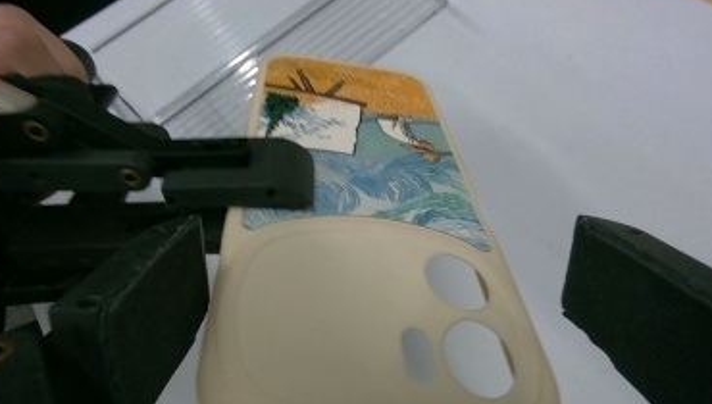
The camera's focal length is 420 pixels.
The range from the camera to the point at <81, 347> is 2.2 in.
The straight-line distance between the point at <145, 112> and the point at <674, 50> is 15.6 in.
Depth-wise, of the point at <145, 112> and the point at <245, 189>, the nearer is the point at <245, 189>.
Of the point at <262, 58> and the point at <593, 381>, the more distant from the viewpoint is the point at <262, 58>.
